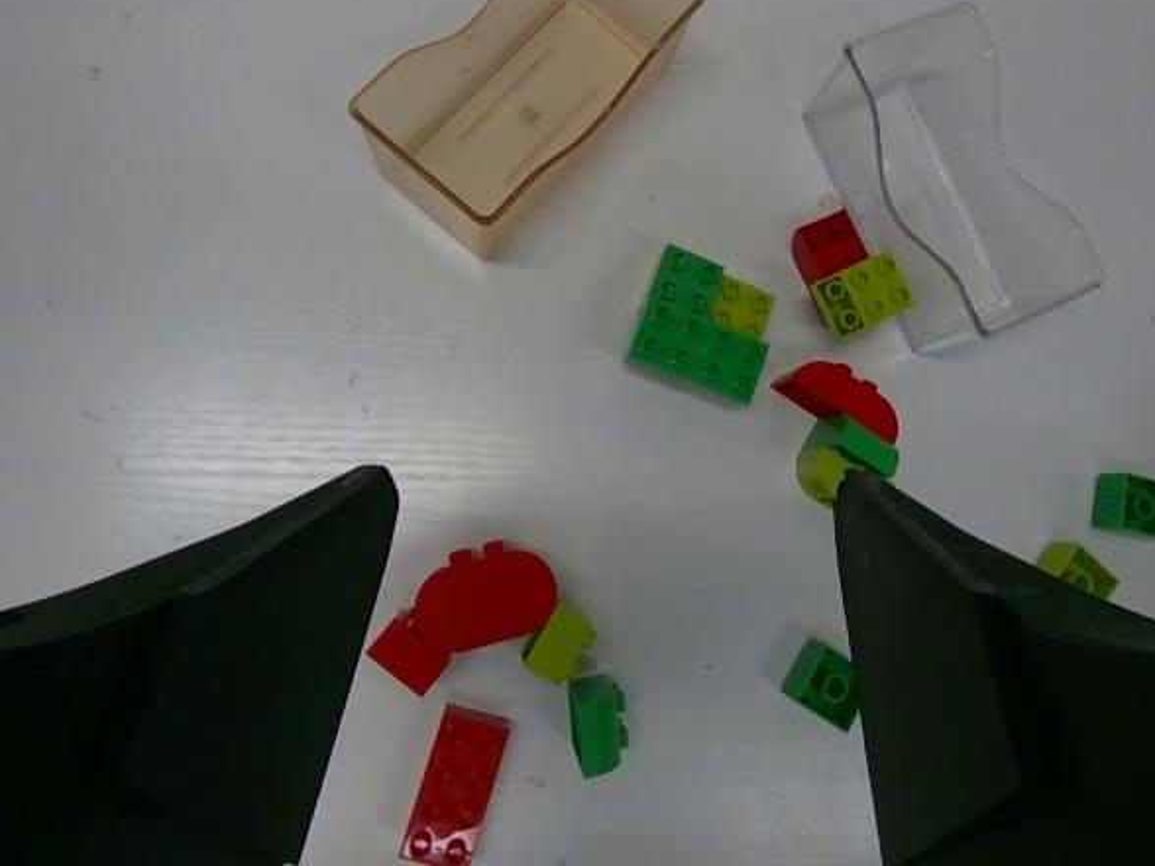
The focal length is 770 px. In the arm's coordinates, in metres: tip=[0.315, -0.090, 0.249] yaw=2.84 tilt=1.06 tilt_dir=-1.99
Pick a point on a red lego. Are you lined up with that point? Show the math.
Red lego: at (452, 806)
Spot straight below the gripper: (522, 516)
Error right in the image: about -0.028 m
Error up in the image: about -0.128 m
Image right, in the arm's axes = (cos(yaw), sin(yaw)) = (cos(2.84), sin(2.84)) = (-0.955, 0.297)
Image up, in the arm's axes = (-sin(yaw), cos(yaw)) = (-0.297, -0.955)
Move = error right * image right + error up * image up = -0.028 * (-0.955, 0.297) + (-0.128) * (-0.297, -0.955) = (0.065, 0.114) m
Goal = tip + move = (0.315, -0.090) + (0.065, 0.114) = (0.380, 0.024) m
Distance to move = sqrt(0.065^2 + 0.114^2) = 0.131 m
Lined up (within 0.02 m)? 0.131 >= 0.02, so no
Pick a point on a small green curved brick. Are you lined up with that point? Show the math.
Small green curved brick: at (1097, 576)
Spot straight below the gripper: (522, 516)
Error right in the image: about 0.308 m
Error up in the image: about -0.030 m
Image right, in the arm's axes = (cos(yaw), sin(yaw)) = (cos(2.84), sin(2.84)) = (-0.955, 0.297)
Image up, in the arm's axes = (-sin(yaw), cos(yaw)) = (-0.297, -0.955)
Move = error right * image right + error up * image up = 0.308 * (-0.955, 0.297) + (-0.030) * (-0.297, -0.955) = (-0.285, 0.120) m
Goal = tip + move = (0.315, -0.090) + (-0.285, 0.120) = (0.030, 0.030) m
Distance to move = sqrt((-0.285)^2 + 0.120^2) = 0.309 m
Lined up (within 0.02 m)? 0.309 >= 0.02, so no
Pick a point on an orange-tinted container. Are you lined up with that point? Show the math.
Orange-tinted container: at (478, 120)
Spot straight below the gripper: (522, 516)
Error right in the image: about -0.030 m
Error up in the image: about 0.203 m
Image right, in the arm's axes = (cos(yaw), sin(yaw)) = (cos(2.84), sin(2.84)) = (-0.955, 0.297)
Image up, in the arm's axes = (-sin(yaw), cos(yaw)) = (-0.297, -0.955)
Move = error right * image right + error up * image up = -0.030 * (-0.955, 0.297) + 0.203 * (-0.297, -0.955) = (-0.032, -0.203) m
Goal = tip + move = (0.315, -0.090) + (-0.032, -0.203) = (0.283, -0.293) m
Distance to move = sqrt((-0.032)^2 + (-0.203)^2) = 0.206 m
Lined up (within 0.02 m)? 0.206 >= 0.02, so no
